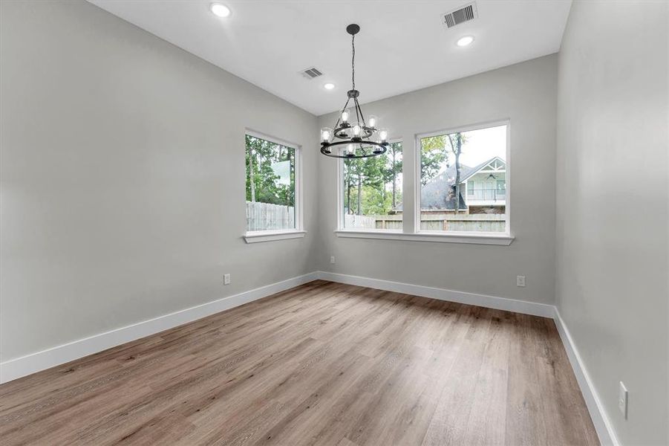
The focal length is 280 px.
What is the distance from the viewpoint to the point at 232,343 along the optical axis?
261 cm

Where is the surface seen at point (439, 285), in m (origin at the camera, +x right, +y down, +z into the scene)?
(1.45, 0.86, 3.86)

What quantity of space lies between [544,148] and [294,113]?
3.45m

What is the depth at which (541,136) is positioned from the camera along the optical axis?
10.4ft

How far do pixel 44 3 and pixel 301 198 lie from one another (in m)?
3.32

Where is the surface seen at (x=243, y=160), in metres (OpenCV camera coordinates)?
(-1.21, -0.82, 3.69)

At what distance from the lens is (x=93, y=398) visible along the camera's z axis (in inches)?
72.0

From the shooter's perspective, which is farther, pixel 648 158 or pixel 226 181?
pixel 226 181

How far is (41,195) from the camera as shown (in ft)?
7.02

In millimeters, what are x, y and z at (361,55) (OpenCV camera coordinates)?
(308, -1875, 3121)

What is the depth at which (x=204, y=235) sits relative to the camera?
325 centimetres

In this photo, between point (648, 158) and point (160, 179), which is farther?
point (160, 179)

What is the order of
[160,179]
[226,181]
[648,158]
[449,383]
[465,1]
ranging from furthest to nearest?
[226,181] > [160,179] > [465,1] > [449,383] > [648,158]

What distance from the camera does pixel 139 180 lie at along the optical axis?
106 inches

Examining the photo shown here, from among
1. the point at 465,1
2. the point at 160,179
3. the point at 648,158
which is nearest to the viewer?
the point at 648,158

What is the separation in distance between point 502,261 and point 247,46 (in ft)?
12.6

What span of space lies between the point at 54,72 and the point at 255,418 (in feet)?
9.72

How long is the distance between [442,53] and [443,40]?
0.79 feet

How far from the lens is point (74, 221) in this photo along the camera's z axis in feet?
7.55

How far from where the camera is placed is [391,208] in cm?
437

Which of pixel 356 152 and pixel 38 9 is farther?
pixel 356 152

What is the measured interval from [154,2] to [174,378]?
307 cm

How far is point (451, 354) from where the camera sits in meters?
2.39
